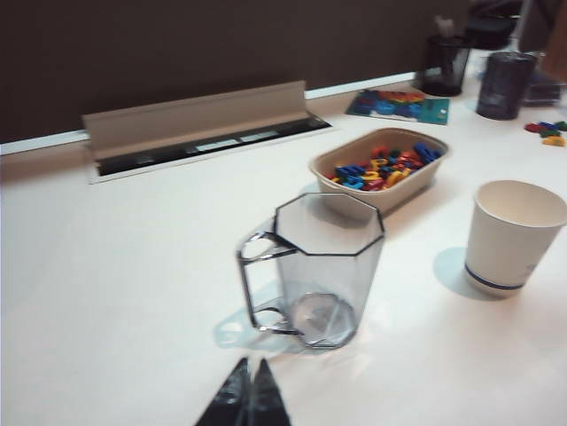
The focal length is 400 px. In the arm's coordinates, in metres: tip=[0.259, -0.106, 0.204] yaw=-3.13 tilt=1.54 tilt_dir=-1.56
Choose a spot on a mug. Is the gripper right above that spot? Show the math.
Mug: pixel (317, 271)
Going straight down, the gripper lands: below the image
Error right in the image ≈ 0.020 m
Error up in the image ≈ 0.147 m
Image right, in the arm's axes = (cos(yaw), sin(yaw)) = (cos(-3.13), sin(-3.13)) = (-1.000, -0.012)
Image up, in the arm's axes = (-sin(yaw), cos(yaw)) = (0.012, -1.000)
Move = error right × image right + error up × image up = 0.020 × (-1.000, -0.012) + 0.147 × (0.012, -1.000) = (-0.018, -0.147) m
Goal = tip + move = (0.259, -0.106) + (-0.018, -0.147) = (0.241, -0.253) m
Distance to move = √((-0.018)² + (-0.147)²) = 0.148 m
Lined up (within 0.02 m)? 0.148 ≥ 0.02, so no
